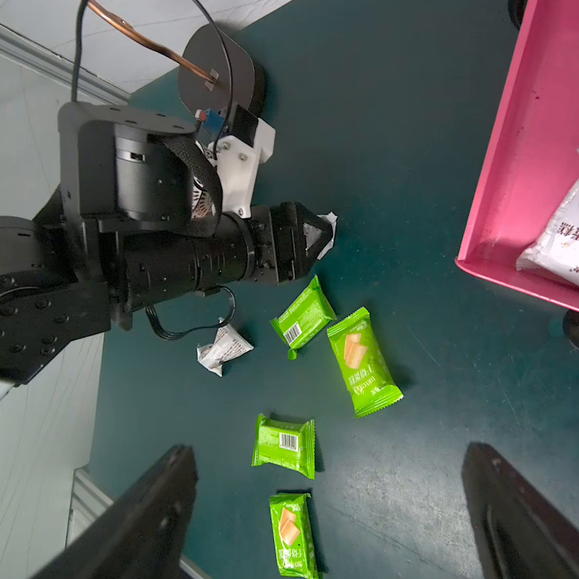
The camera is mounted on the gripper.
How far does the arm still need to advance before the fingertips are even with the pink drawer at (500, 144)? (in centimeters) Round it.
~17 centimeters
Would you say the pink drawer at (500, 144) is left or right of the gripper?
Right
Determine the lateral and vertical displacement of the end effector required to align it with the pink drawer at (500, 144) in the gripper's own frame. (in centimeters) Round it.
12 centimeters to the right, 6 centimeters up
